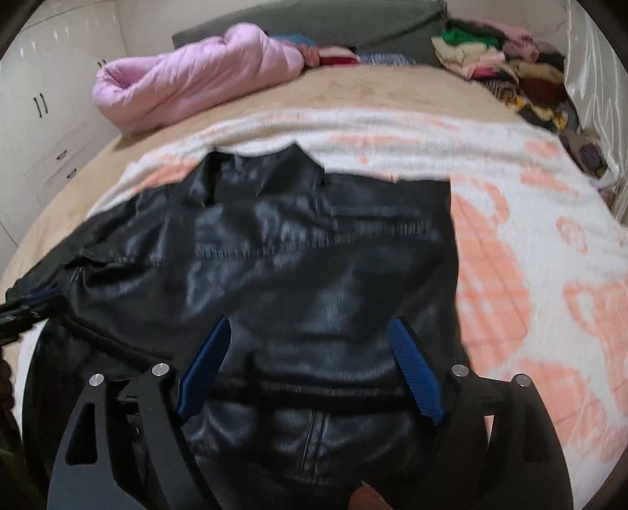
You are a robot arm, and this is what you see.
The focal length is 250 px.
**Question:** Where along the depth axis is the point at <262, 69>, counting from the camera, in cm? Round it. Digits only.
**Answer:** 72

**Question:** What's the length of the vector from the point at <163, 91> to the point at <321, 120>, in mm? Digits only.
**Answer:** 672

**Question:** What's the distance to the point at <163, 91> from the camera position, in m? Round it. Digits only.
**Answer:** 0.60

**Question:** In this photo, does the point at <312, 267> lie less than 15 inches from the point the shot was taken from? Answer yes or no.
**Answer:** yes

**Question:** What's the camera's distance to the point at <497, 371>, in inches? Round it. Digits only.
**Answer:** 5

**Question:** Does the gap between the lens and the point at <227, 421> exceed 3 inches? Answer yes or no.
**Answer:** yes

